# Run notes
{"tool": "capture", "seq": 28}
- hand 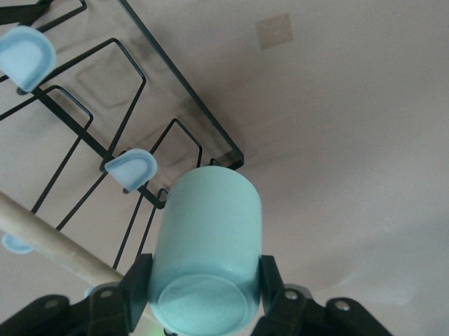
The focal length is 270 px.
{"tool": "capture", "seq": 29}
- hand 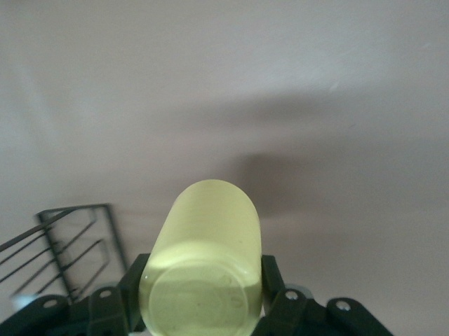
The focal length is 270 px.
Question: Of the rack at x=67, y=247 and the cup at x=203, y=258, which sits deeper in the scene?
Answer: The rack.

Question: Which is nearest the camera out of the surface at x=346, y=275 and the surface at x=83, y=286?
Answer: The surface at x=346, y=275.

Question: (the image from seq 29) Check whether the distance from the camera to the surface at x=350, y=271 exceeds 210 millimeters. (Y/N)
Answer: Y.

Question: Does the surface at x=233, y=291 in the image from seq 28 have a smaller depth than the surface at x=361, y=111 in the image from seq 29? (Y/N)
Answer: Y.

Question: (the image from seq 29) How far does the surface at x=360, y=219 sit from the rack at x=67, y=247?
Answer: 441 millimeters.

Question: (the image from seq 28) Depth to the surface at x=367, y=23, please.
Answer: 235 millimeters.

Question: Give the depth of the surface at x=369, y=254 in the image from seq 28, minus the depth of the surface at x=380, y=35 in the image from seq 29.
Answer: 138 millimeters.

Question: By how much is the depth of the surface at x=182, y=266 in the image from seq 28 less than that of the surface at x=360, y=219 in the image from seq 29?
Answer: 206 millimeters.

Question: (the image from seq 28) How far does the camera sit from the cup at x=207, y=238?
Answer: 133 millimeters.

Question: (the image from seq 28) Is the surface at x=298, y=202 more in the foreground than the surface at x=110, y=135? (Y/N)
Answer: N.

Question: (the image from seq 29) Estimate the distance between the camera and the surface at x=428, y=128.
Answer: 286 millimeters.

